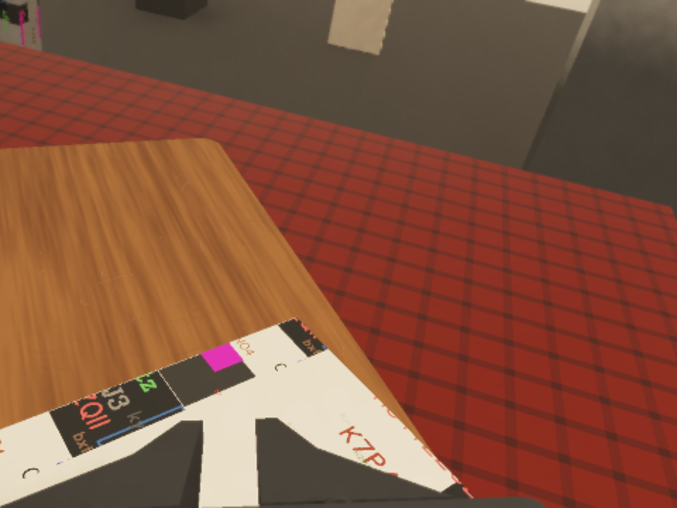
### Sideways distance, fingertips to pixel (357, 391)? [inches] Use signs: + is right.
2

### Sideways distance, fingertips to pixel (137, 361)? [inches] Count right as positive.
-2

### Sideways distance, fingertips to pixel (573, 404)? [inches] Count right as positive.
7

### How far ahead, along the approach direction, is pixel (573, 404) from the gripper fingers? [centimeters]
15

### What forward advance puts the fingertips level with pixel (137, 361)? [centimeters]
14

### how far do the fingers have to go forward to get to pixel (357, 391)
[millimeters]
128

